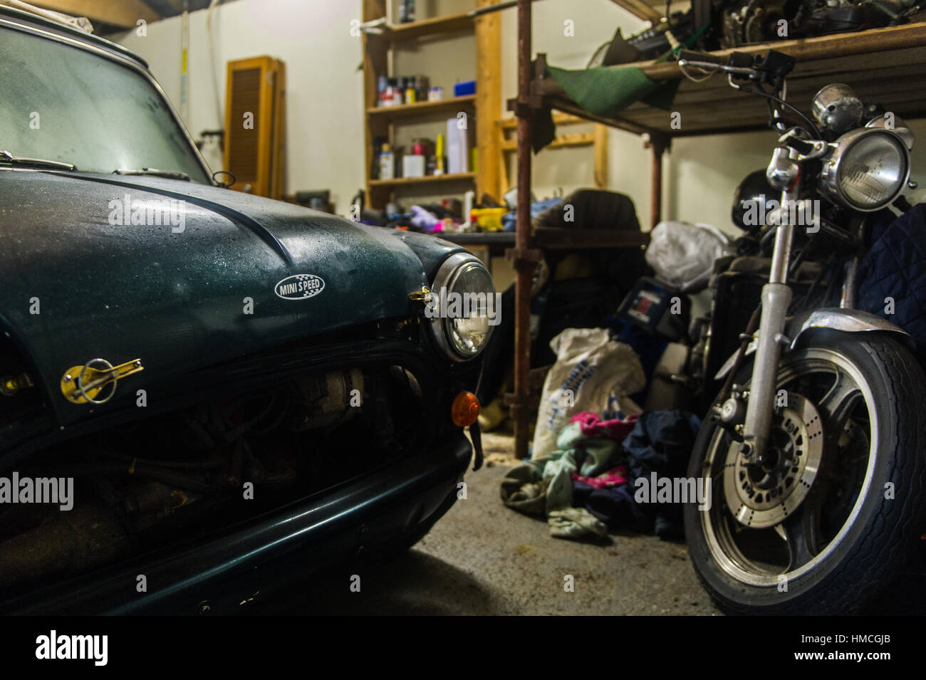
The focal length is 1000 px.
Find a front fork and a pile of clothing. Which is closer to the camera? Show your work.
Front fork: at (771, 333), depth ≈ 201.9 cm
Pile of clothing: at (605, 473), depth ≈ 264.2 cm
Comparison: 201.9 < 264.2
Closer to the camera: front fork
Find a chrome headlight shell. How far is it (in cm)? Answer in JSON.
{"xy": [462, 306], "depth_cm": 192.0}
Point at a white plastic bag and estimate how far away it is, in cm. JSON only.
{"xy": [585, 383], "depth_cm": 292.2}
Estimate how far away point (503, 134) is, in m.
4.278
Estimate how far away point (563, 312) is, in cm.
347.9
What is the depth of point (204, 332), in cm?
153.5
